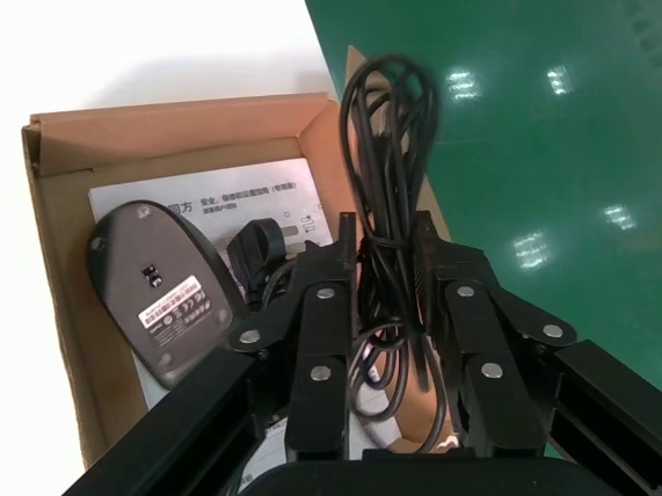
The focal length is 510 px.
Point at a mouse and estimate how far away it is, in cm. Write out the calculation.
Position in the image: (160, 289)
Endpoints: (114, 318), (212, 249)
Span in the image = sqrt((212 - 114)^2 + (318 - 249)^2) = 120 px
True span ≈ 6.0 cm
Depth = focal length * true span / span in the image = 510 * 6.0 / 120 = 25.5 cm
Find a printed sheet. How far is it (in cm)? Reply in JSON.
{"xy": [208, 197], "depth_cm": 32.1}
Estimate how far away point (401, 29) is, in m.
1.734
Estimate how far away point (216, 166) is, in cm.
32.9
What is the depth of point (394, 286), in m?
0.139
